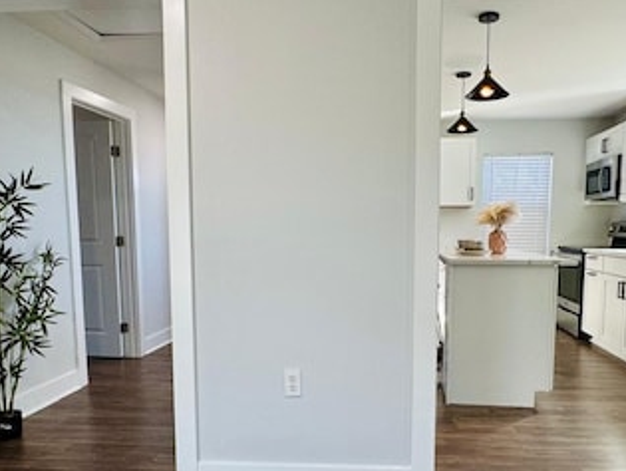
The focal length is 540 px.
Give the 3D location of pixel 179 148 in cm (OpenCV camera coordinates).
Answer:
(-53, -34, 227)

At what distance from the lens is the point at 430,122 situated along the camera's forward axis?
2087 millimetres

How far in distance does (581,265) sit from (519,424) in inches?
117

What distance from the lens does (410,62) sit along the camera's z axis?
2.13 meters

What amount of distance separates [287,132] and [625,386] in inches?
124

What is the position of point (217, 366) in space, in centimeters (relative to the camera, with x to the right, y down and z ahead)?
(-40, 57, 230)

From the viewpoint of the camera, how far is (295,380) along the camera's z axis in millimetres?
2253

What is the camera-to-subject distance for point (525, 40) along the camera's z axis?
3.83 meters

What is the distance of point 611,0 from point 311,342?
2648 millimetres

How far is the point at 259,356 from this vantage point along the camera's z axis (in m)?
2.28

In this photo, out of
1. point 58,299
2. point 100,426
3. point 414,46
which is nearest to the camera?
point 414,46

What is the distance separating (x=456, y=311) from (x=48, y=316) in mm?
2494

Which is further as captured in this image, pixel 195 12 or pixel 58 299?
pixel 58 299

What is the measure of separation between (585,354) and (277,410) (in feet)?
11.7

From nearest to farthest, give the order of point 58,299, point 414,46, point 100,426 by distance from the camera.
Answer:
point 414,46 < point 100,426 < point 58,299

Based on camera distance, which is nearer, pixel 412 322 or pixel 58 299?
pixel 412 322

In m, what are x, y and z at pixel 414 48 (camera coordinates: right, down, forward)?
(0.40, -0.71, 2.12)

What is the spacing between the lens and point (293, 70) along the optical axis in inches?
87.2

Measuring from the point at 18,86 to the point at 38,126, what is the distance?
265 millimetres

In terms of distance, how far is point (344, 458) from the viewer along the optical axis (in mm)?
2221

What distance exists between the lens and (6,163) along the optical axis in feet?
11.0

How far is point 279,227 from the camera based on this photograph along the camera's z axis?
2.25 meters

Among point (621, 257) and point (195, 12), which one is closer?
point (195, 12)
